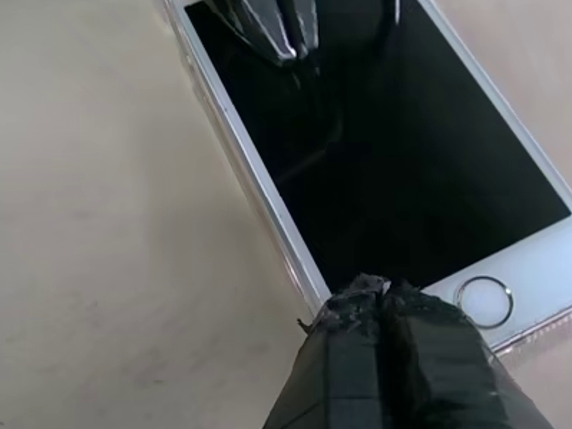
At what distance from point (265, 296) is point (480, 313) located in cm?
4.1

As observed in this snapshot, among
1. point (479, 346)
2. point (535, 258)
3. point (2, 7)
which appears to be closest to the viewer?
point (479, 346)

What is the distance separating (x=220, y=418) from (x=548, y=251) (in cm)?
6.8

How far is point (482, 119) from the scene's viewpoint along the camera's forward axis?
0.377ft

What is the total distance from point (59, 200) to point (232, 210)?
37mm

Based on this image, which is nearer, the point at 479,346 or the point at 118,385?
the point at 479,346

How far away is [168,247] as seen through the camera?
11.5cm

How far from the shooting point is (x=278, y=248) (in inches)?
4.45

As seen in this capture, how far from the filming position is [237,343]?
107 millimetres

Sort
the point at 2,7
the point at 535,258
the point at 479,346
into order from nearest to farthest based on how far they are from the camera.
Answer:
the point at 479,346 → the point at 535,258 → the point at 2,7

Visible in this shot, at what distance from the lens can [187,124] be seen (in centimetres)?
12.4

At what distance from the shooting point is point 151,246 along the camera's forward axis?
11.6 cm

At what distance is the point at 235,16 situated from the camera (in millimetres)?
116

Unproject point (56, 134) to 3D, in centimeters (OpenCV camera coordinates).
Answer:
(-4.9, -1.7, 12.7)

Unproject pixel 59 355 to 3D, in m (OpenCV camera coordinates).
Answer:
(-0.044, 0.027, 0.109)

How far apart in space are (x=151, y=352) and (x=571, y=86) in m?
0.105

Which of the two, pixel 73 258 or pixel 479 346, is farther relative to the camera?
pixel 73 258

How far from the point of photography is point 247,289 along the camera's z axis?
0.111 m

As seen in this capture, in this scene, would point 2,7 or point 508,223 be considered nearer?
point 508,223

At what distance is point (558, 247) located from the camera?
102mm

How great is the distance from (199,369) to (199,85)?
6.0cm

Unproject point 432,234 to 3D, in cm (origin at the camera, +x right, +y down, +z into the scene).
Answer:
(2.8, 0.4, 10.6)

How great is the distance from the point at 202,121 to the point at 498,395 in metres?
0.086
